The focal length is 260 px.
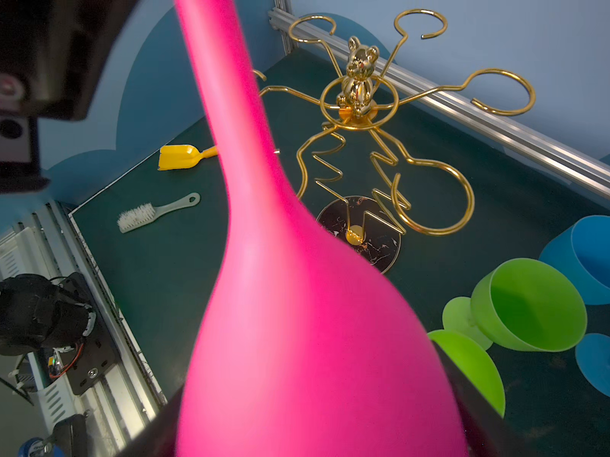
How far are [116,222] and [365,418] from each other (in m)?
0.67

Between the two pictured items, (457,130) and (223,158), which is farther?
(457,130)

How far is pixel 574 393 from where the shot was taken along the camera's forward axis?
33.9cm

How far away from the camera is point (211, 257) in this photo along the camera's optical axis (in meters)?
0.51

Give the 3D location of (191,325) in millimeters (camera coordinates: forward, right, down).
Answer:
(463, -192, 152)

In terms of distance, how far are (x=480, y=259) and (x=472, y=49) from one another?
0.35 metres

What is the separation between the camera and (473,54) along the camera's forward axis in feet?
1.41

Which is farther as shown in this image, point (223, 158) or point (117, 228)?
point (117, 228)

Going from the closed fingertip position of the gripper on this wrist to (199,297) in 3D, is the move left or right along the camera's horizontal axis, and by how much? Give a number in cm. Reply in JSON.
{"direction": "left", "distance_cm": 19.1}

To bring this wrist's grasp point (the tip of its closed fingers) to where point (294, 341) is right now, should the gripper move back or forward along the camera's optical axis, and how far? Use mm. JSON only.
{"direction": "back", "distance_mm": 42}

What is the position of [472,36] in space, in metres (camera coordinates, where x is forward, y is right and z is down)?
(0.412, 0.295, -0.315)

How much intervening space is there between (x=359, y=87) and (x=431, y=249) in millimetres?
340

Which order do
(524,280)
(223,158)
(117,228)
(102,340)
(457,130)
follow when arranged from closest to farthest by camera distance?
1. (223,158)
2. (524,280)
3. (102,340)
4. (457,130)
5. (117,228)

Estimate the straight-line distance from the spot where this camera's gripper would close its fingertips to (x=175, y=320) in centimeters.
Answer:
45.0

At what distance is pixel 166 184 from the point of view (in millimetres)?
602

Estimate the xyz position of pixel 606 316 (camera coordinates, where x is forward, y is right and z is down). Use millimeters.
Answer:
(367, 450, 124)

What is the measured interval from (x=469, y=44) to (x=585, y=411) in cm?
54.7

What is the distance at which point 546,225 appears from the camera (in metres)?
0.43

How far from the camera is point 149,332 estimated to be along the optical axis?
47.0 cm

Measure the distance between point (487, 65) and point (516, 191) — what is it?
225mm

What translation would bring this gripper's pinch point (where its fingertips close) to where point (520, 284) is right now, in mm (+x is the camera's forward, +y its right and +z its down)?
(188, 244, 17)

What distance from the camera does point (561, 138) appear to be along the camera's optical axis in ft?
1.37

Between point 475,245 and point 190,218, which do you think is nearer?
point 475,245

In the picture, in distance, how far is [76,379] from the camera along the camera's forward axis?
446mm

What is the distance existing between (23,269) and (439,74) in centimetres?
92.9

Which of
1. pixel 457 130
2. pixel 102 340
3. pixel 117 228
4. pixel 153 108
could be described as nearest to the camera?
pixel 102 340

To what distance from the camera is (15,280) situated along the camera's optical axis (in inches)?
15.06
